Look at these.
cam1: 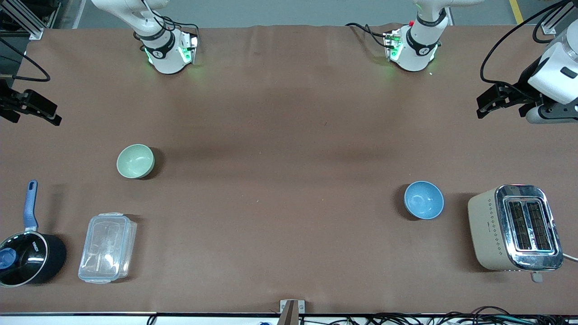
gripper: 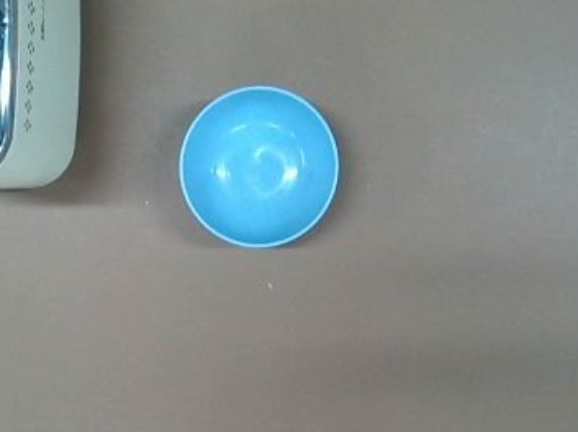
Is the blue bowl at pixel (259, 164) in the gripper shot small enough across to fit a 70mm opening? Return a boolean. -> false
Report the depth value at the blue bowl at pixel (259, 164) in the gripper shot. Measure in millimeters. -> 576mm
